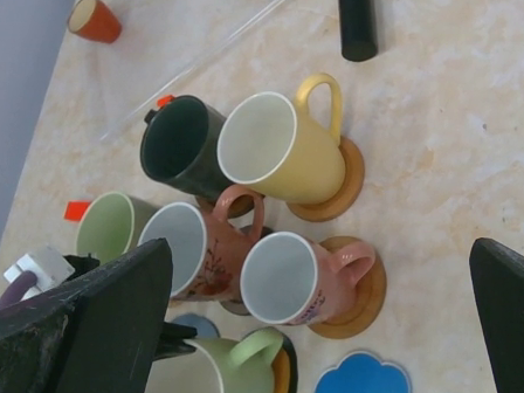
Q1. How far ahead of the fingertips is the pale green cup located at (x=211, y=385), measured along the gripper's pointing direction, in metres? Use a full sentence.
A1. Counting only the direction the gripper points, the pale green cup located at (x=211, y=385) is ahead of the jaw tips by 0.050 m.

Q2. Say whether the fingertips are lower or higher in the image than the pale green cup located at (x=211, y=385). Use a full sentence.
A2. In the image, the fingertips appear higher than the pale green cup located at (x=211, y=385).

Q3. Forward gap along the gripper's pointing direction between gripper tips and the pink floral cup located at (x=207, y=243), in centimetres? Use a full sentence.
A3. Along the gripper's pointing direction, the pink floral cup located at (x=207, y=243) lies ahead of the fingertips by 14.0 cm.

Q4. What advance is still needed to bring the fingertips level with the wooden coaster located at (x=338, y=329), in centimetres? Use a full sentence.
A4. Ignoring sideways offset, the wooden coaster located at (x=338, y=329) is ahead of the fingertips along the gripper's pointing direction by 10.1 cm.

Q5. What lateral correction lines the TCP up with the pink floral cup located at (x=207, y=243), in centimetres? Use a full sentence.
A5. The left/right displacement of the pink floral cup located at (x=207, y=243) relative to the tool tip is 9.6 cm left.

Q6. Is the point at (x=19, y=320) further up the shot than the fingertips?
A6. No.

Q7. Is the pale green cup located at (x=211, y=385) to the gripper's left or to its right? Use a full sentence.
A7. To grasp the pale green cup located at (x=211, y=385), the jaws have to slide left.

